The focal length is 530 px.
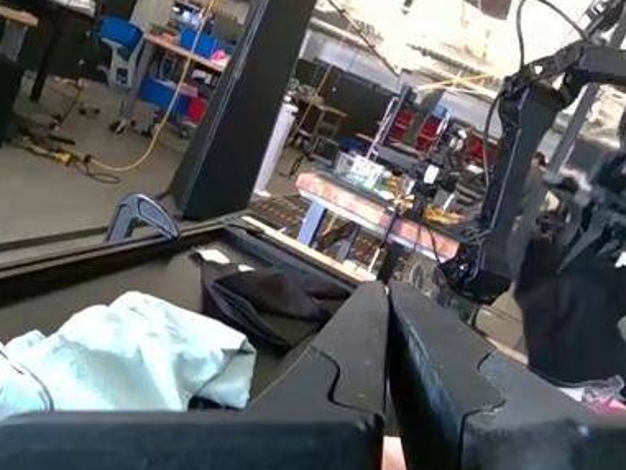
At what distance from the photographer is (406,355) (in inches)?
3.32

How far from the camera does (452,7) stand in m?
4.83

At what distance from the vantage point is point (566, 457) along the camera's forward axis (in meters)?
0.04

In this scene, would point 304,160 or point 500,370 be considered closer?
point 500,370

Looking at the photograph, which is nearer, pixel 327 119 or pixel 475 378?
pixel 475 378

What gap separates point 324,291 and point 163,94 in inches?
203.14

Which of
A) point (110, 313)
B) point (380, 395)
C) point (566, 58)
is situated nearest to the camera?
point (380, 395)

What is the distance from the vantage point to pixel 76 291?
525 millimetres

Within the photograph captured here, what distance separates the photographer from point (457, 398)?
62 millimetres

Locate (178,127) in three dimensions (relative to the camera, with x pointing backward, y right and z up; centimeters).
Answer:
(-549.8, -137.3, 110.8)

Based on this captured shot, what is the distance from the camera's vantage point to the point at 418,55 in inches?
196.44

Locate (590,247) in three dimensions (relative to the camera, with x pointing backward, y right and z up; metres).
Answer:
(-0.545, 0.293, -0.013)

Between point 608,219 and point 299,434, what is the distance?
58.0 centimetres

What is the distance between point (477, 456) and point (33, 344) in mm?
385

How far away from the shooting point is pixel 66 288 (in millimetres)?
523

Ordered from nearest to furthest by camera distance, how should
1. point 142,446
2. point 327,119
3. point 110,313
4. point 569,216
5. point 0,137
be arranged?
point 142,446
point 110,313
point 569,216
point 0,137
point 327,119

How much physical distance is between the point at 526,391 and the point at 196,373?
0.40 meters

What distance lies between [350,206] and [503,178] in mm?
1374

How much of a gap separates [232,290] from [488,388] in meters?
0.58

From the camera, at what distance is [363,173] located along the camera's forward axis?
231.4 centimetres

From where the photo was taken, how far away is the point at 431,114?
4.85 meters

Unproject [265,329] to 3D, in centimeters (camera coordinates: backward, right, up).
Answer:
(-57.4, -5.0, -10.0)

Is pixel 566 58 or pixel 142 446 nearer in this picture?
pixel 142 446
